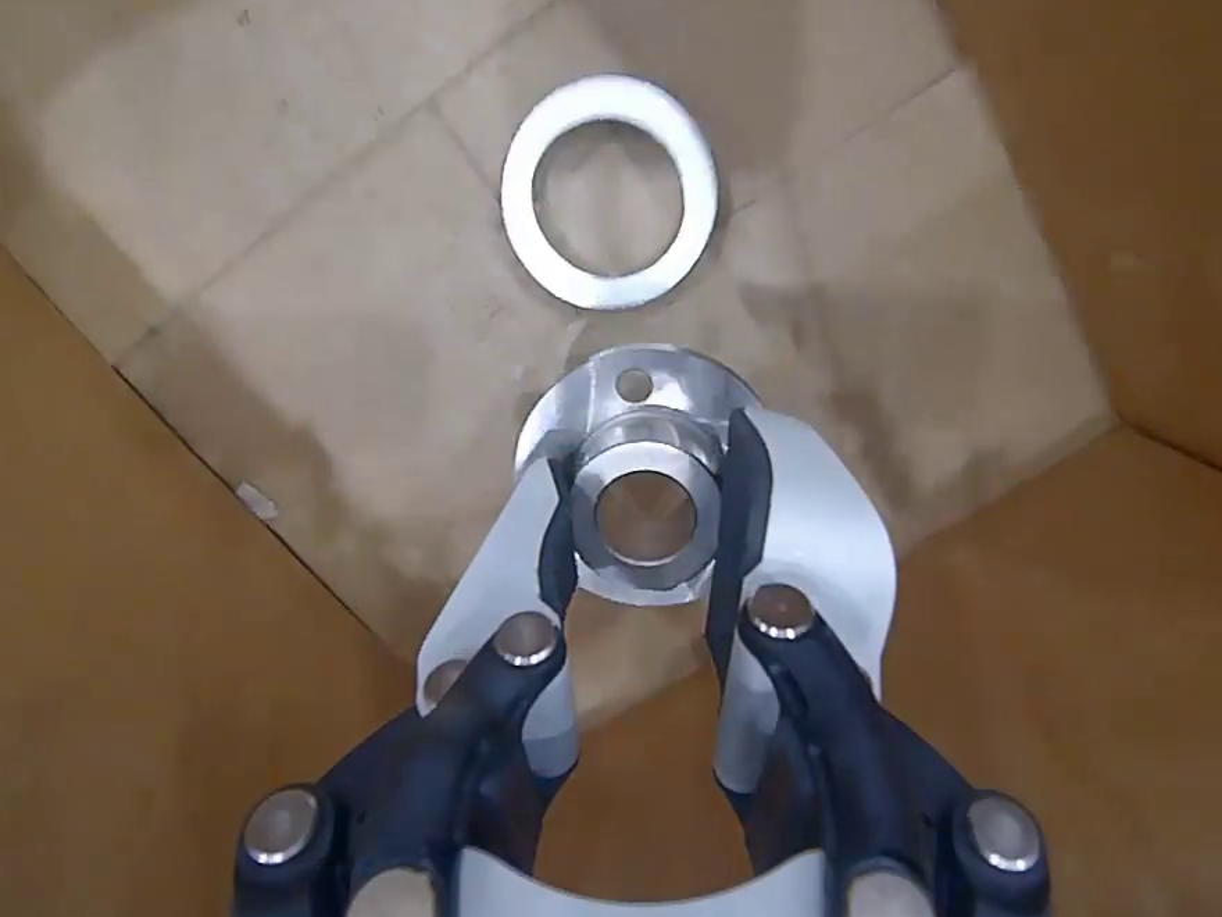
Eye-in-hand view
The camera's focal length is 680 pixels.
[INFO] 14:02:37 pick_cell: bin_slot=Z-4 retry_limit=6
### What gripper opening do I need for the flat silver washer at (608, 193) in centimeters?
5.3

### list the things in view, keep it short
gripper, flanged metal part, flat silver ring, brown surface

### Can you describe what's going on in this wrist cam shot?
A two-finger gripper with grey and black fingers is positioned around the raised collar of a round, flanged metal part. A flat silver ring lies just beyond it. Both parts are on a brown, cardboard-like surface with stains and crease lines.

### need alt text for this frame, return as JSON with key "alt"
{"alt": "Robot gripper fingers on either side of a flanged metal part, with a flat silver ring nearby on a stained brown surface"}

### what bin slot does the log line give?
Z-4

